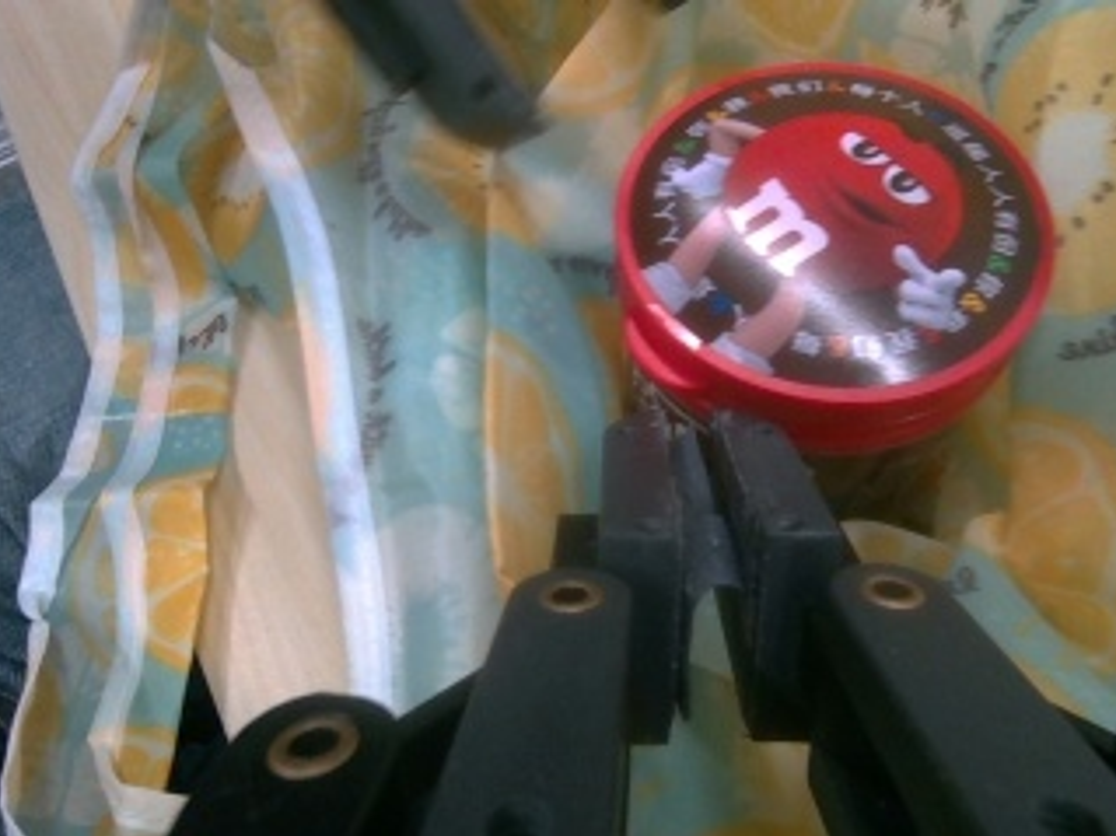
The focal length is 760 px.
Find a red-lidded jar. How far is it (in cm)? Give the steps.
Pixel: (837, 222)
Edges: (620, 258), (1051, 258)
Size in the image = 1051 − 620 = 431 px
Real size ≈ 6.1 cm
Depth = focal length × real size / size in the image = 760 × 6.1 / 431 = 10.8 cm
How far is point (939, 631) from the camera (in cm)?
6.1
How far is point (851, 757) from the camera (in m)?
0.06
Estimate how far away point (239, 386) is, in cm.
18.5
